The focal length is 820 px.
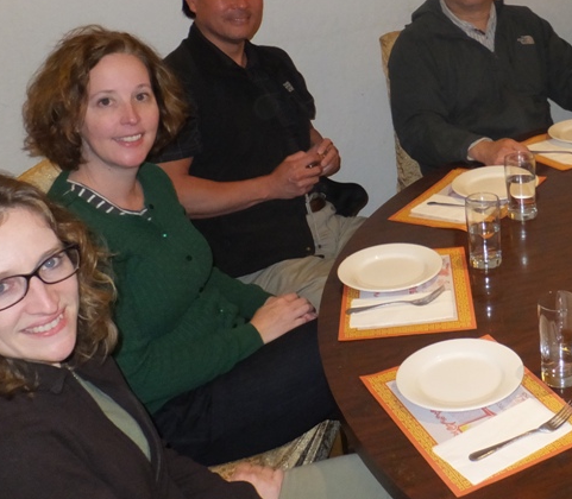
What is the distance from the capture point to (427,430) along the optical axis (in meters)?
1.22

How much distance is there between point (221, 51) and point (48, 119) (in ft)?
2.91

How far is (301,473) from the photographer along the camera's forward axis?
60.3 inches

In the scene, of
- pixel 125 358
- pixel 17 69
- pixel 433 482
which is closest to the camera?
pixel 433 482

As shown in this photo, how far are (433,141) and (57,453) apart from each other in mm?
1657

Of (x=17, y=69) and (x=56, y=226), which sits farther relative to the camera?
(x=17, y=69)

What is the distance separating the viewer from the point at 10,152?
2953mm

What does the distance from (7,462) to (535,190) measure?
130 cm

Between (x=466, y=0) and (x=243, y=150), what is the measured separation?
912mm

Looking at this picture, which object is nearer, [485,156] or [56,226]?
[56,226]

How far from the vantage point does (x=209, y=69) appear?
2.45m

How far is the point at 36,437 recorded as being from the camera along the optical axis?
110cm

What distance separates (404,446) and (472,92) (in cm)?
180

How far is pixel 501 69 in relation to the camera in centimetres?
276

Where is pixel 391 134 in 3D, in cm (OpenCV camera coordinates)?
(46, -50, 357)

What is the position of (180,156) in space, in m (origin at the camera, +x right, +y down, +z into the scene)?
(-0.30, -0.26, 2.34)

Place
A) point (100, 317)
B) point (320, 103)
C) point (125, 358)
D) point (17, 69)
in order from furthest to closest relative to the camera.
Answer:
point (320, 103), point (17, 69), point (125, 358), point (100, 317)

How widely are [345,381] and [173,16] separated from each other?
205cm

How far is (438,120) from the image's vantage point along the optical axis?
2.53 meters

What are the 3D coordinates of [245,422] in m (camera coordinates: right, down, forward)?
(-0.09, 0.37, 1.78)

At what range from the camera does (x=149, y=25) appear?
300 centimetres

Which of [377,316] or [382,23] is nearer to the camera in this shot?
[377,316]

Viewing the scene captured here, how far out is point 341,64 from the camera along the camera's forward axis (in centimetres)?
335
